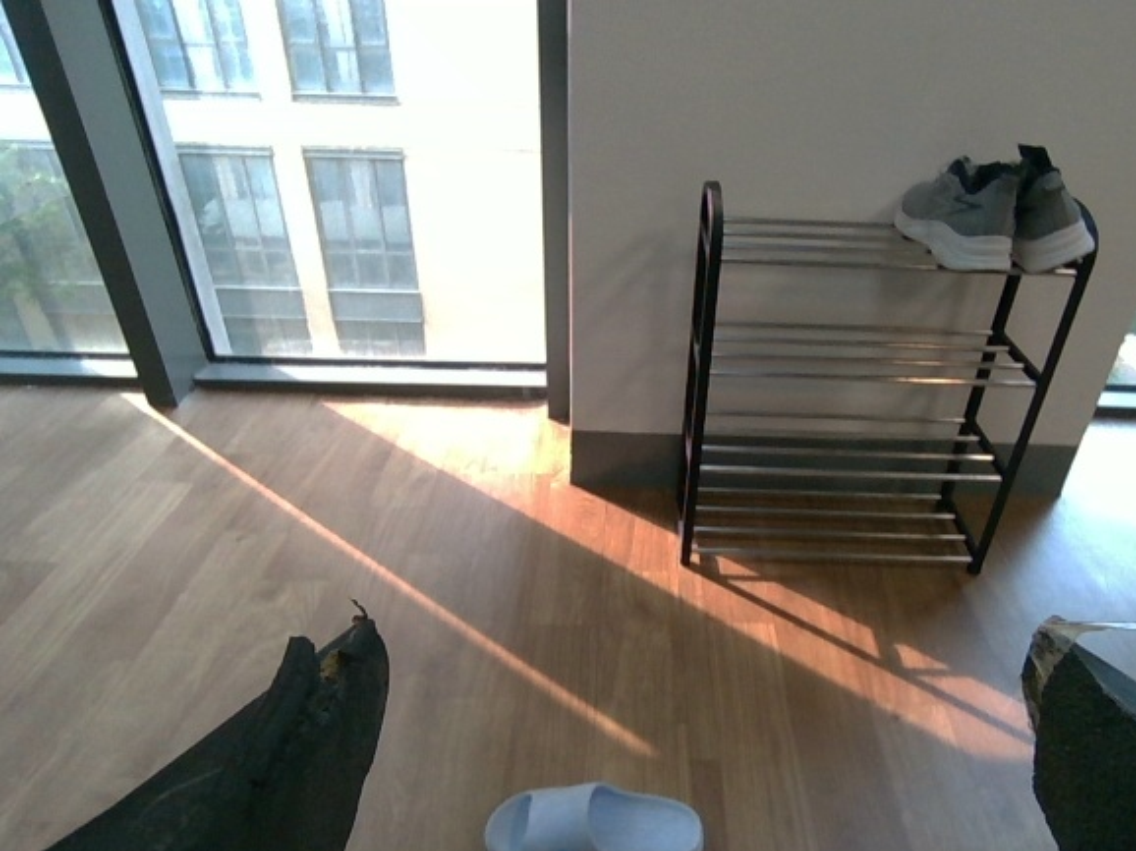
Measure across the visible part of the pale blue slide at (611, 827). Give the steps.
Physical size ~ 22.1 cm
Edge pixels: (485, 832), (699, 824)
Size in pixels = sqrt((699 - 485)**2 + (832 - 824)**2) = 214 px
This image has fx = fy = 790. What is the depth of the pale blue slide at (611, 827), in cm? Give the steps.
Depth = focal length * physical size / size in pixels = 790 * 22.1 / 214 = 81.6 cm
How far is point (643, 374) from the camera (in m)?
1.232
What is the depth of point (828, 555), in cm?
119.6
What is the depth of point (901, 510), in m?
1.317
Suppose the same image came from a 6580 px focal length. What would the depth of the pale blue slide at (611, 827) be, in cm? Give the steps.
Depth = focal length * physical size / size in pixels = 6580 * 22.1 / 214 = 679.5 cm
